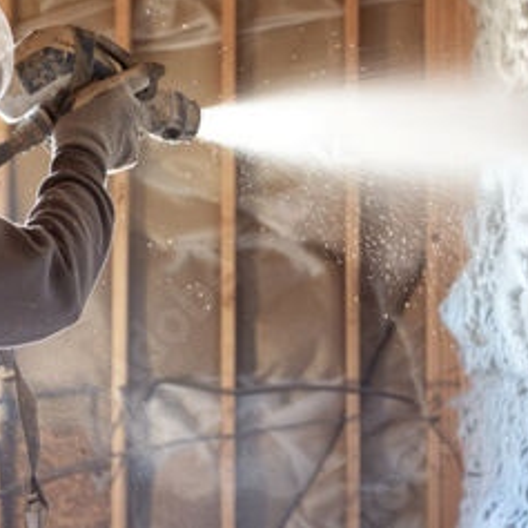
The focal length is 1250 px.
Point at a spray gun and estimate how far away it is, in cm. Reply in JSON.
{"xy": [72, 76], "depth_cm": 175.6}
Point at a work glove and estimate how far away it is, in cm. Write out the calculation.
Position in the image: (105, 116)
Endpoints: (56, 152), (159, 74)
Size in the image = √((159 − 56)² + (152 − 74)²) = 129 px
Real size ≈ 17.8 cm
Depth = focal length × real size ÷ size in the image = 1250 × 17.8 ÷ 129 = 172.5 cm
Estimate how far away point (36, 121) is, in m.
1.759
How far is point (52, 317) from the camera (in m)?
1.476
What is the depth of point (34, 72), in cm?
174.2
